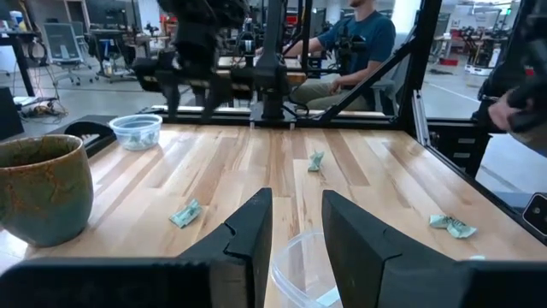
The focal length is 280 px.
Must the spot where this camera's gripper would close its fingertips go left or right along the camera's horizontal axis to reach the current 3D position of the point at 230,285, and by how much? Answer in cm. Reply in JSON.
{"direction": "left", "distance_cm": 1.7}

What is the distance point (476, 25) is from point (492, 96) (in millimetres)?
4652

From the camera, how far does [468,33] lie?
423.8 centimetres

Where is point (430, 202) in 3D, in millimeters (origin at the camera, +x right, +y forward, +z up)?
(249, 442, -74)

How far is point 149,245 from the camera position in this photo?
33.9 cm

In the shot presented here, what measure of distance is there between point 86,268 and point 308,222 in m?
0.370

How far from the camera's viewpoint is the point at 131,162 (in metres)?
0.537

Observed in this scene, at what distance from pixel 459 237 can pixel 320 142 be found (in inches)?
13.91

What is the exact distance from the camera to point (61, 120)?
3.115 metres

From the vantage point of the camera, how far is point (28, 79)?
3.514 m

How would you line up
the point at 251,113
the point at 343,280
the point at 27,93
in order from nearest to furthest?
1. the point at 343,280
2. the point at 251,113
3. the point at 27,93

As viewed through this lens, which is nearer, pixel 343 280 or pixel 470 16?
pixel 343 280

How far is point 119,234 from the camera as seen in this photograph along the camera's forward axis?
13.94 inches

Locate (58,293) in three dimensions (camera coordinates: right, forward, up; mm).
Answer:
(-28, 35, -18)

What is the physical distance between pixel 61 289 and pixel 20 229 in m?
0.369

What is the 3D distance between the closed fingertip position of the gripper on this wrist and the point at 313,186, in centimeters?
37.3

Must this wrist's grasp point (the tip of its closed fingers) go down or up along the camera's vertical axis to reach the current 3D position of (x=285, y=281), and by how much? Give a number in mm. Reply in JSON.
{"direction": "down", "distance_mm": 87}

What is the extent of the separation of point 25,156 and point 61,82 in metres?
5.299

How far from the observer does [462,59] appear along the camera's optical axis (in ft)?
14.277

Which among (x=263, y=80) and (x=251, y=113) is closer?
(x=263, y=80)

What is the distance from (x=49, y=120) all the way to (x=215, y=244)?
3.992 meters

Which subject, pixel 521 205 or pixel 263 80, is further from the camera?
pixel 263 80

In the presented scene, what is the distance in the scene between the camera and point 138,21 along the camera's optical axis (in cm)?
440.2

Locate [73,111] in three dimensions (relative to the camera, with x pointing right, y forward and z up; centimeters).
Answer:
(-233.5, 315.8, 51.2)

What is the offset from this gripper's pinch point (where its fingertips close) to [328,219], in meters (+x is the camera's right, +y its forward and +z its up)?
(0.008, -0.016, -0.002)

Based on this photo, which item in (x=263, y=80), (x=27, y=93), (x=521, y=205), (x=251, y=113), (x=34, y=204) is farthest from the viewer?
(x=27, y=93)

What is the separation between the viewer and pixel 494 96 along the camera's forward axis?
0.691 meters
